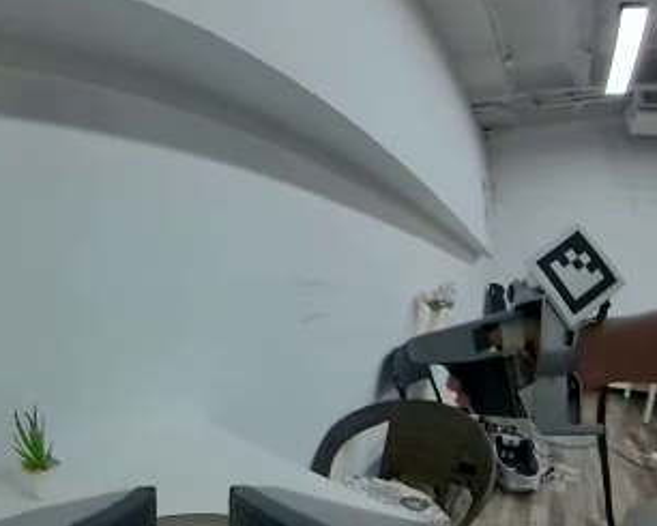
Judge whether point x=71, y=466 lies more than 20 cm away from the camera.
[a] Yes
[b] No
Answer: [a]
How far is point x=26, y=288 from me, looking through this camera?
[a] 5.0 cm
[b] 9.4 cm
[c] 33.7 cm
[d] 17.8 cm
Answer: [c]
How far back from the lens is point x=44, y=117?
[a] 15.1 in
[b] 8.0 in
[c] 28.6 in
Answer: [a]
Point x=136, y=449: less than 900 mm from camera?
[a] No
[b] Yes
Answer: [b]
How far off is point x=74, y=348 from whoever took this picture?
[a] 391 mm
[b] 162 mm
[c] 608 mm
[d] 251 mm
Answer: [a]
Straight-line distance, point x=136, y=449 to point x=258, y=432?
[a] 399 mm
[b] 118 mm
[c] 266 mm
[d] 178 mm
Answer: [a]
